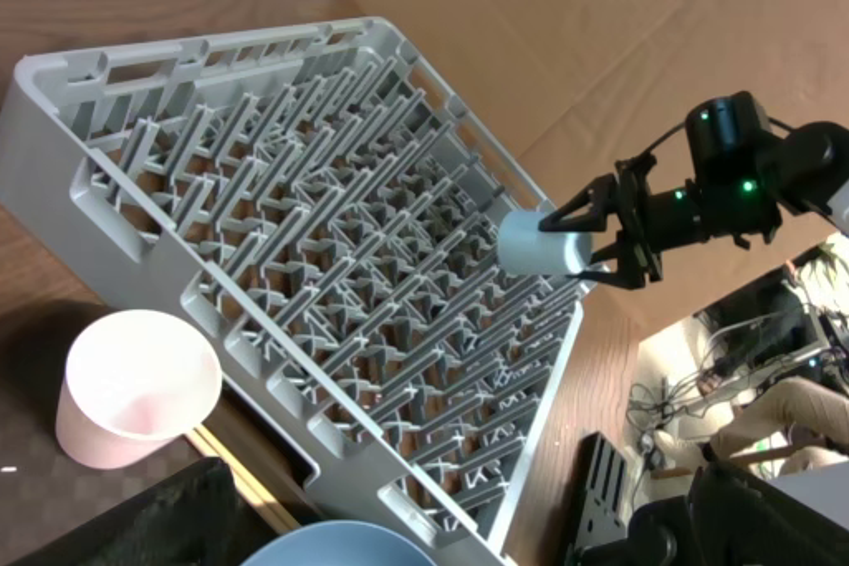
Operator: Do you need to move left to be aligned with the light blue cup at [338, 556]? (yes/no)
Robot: yes
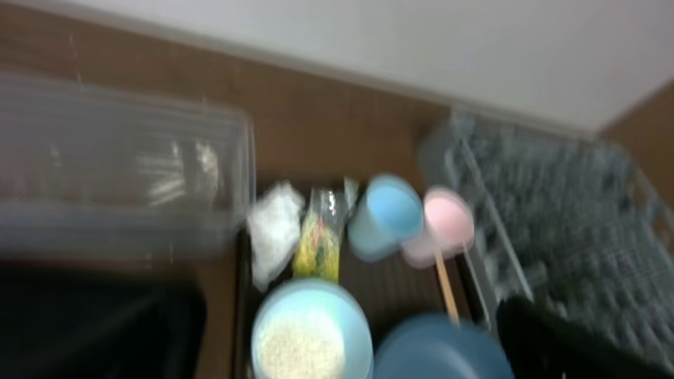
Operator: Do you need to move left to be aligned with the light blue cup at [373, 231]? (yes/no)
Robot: no
